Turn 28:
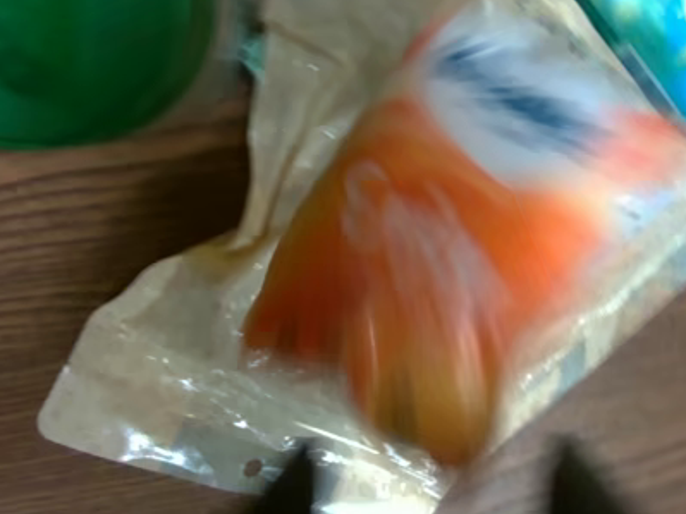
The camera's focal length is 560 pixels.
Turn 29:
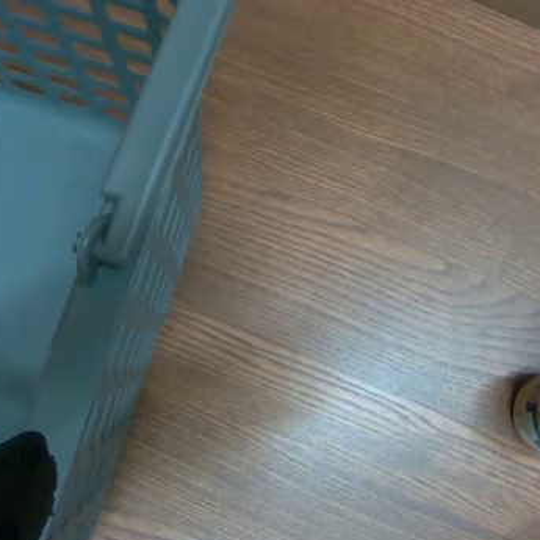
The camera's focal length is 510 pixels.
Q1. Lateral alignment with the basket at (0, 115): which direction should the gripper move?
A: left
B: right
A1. A

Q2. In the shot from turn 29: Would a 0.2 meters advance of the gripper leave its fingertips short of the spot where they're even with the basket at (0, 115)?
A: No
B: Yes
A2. B

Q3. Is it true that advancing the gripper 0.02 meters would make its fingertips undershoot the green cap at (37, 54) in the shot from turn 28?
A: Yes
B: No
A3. A

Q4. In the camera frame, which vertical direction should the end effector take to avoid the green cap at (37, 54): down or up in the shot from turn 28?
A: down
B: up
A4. A

